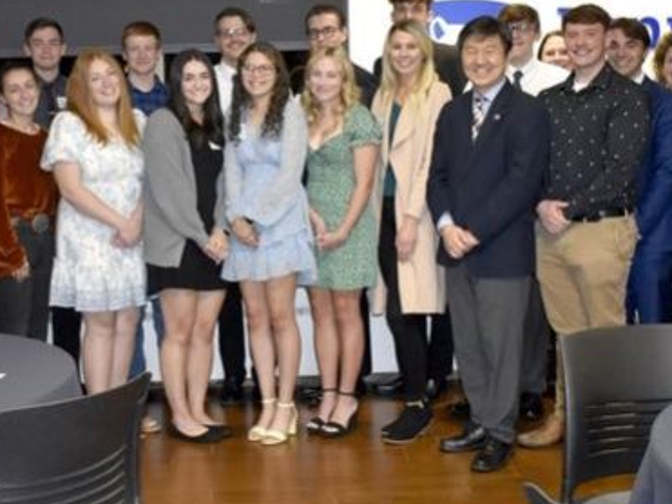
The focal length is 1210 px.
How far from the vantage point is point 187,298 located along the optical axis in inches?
197

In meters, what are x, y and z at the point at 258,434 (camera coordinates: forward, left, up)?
(5.13, 0.33, -0.77)

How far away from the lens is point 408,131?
5.06m

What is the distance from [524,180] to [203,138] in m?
1.29

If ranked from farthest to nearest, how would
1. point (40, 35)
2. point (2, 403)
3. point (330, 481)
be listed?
point (40, 35), point (330, 481), point (2, 403)

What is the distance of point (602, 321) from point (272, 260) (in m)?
1.31

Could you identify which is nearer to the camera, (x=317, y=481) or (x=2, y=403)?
(x=2, y=403)

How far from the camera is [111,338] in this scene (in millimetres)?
5011

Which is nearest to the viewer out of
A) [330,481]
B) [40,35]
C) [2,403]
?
[2,403]

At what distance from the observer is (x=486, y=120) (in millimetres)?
4665

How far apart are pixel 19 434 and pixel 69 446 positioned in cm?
14

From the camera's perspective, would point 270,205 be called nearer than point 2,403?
No

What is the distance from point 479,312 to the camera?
4.79 metres

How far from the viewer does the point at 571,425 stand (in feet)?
9.69

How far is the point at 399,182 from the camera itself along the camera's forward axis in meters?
5.11

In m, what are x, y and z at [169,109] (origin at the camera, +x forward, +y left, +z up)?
(4.88, 0.68, 0.58)

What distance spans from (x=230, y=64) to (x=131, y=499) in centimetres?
311

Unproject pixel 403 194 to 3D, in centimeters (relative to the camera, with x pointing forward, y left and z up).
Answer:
(510, -28, 24)

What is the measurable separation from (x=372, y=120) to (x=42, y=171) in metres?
1.37

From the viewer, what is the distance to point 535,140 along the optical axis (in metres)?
4.62

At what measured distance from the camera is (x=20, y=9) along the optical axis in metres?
6.47

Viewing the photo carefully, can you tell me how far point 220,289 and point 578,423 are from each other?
7.67 ft
